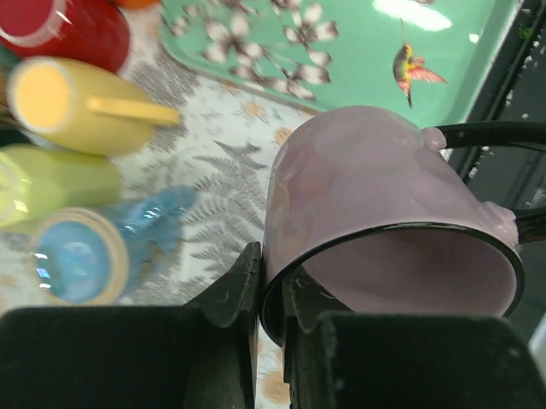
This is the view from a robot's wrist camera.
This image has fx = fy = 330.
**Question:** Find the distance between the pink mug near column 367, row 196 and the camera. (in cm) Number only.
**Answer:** 10.0

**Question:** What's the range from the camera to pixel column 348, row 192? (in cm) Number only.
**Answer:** 10.4

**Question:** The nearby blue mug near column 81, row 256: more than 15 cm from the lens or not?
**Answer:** yep

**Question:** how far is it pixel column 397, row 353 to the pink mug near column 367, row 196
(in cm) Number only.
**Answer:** 7.3

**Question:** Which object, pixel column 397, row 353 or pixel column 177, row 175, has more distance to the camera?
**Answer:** pixel column 177, row 175

